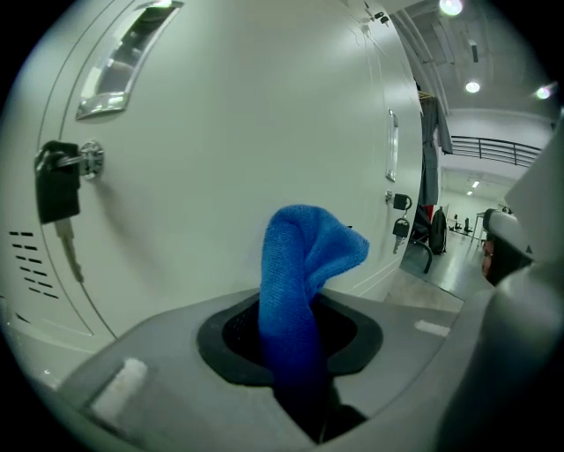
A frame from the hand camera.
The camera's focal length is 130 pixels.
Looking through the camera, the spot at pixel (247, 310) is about 7.0 cm away.
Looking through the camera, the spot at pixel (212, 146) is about 5.9 cm away.
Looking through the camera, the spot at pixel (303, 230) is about 8.8 cm away.
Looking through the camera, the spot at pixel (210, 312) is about 6.4 cm away.
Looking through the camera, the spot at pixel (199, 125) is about 5.2 cm away.
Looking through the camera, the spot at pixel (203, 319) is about 5.9 cm away.
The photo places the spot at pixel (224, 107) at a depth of 5.5 cm.
